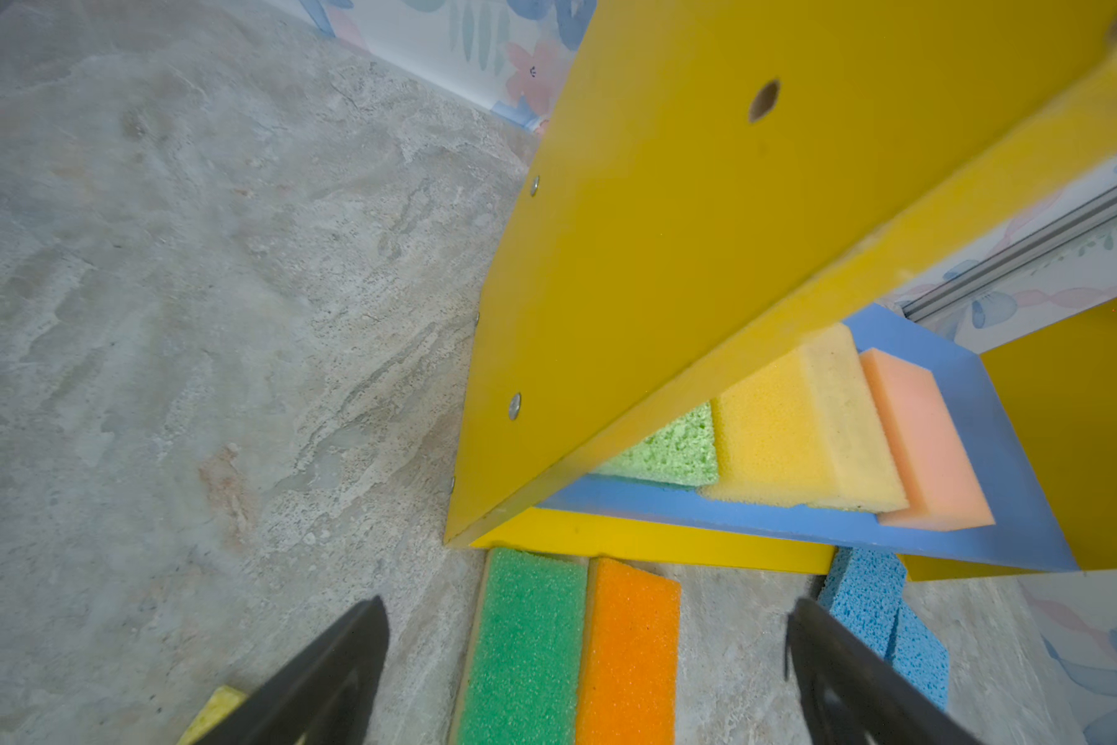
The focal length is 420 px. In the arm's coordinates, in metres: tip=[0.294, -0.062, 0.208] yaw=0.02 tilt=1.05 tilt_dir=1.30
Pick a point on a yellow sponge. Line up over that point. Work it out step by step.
Yellow sponge: pixel (800, 438)
Where the gripper would land: (435, 632)
Gap right in the picture ≈ 0.135 m
Gap up in the picture ≈ 0.076 m
Picture right, in the arm's axes = (cos(yaw), sin(yaw)) = (cos(0.02), sin(0.02)) = (1.000, 0.020)
Picture up, in the arm's axes = (-sin(yaw), cos(yaw)) = (-0.020, 1.000)
Move = gap right × picture right + gap up × picture up = 0.135 × (1.000, 0.020) + 0.076 × (-0.020, 1.000) = (0.133, 0.079) m
Target = tip + move = (0.294, -0.062) + (0.133, 0.079) = (0.427, 0.017) m
Distance to move = √(0.133² + 0.079²) = 0.155 m
Lined up to begin with (within 0.02 m)? 0.155 ≥ 0.02, so no
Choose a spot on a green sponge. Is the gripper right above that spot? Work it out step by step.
Green sponge: pixel (515, 702)
Where the gripper would land: (435, 632)
Gap right in the picture ≈ 0.045 m
Gap up in the picture ≈ -0.033 m
Picture right, in the arm's axes = (cos(yaw), sin(yaw)) = (cos(0.02), sin(0.02)) = (1.000, 0.020)
Picture up, in the arm's axes = (-sin(yaw), cos(yaw)) = (-0.020, 1.000)
Move = gap right × picture right + gap up × picture up = 0.045 × (1.000, 0.020) + (-0.033) × (-0.020, 1.000) = (0.046, -0.032) m
Target = tip + move = (0.294, -0.062) + (0.046, -0.032) = (0.340, -0.094) m
Distance to move = √(0.046² + (-0.032)²) = 0.056 m
Lined up (within 0.02 m)? 0.056 ≥ 0.02, so no
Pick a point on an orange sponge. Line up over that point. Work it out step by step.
Orange sponge: pixel (630, 629)
Where the gripper would land: (435, 632)
Gap right in the picture ≈ 0.124 m
Gap up in the picture ≈ 0.001 m
Picture right, in the arm's axes = (cos(yaw), sin(yaw)) = (cos(0.02), sin(0.02)) = (1.000, 0.020)
Picture up, in the arm's axes = (-sin(yaw), cos(yaw)) = (-0.020, 1.000)
Move = gap right × picture right + gap up × picture up = 0.124 × (1.000, 0.020) + 0.001 × (-0.020, 1.000) = (0.124, 0.003) m
Target = tip + move = (0.294, -0.062) + (0.124, 0.003) = (0.418, -0.059) m
Distance to move = √(0.124² + 0.003²) = 0.124 m
Lined up to begin with (within 0.02 m)? 0.124 ≥ 0.02, so no
